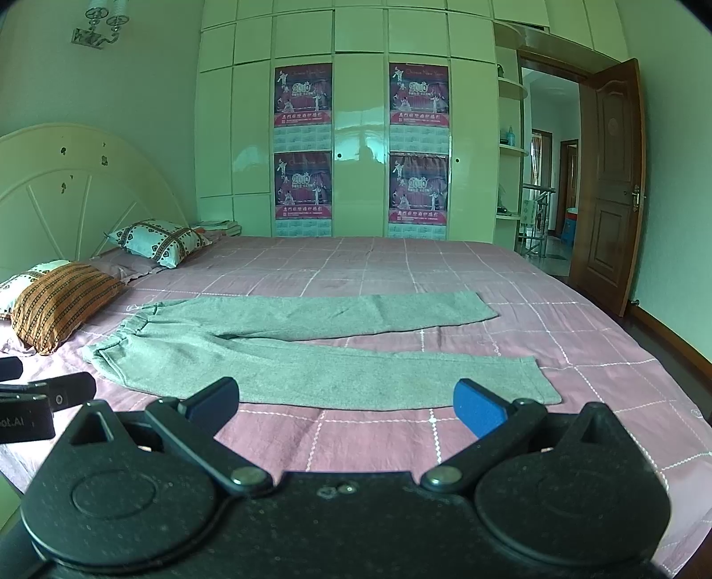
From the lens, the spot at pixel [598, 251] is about 207 centimeters away.
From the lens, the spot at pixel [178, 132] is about 165 centimeters away.
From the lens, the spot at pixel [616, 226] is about 181 centimeters away.
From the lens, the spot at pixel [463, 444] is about 35 centimeters away.
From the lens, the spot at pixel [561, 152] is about 435 centimeters away.
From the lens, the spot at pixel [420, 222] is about 199 centimeters away.
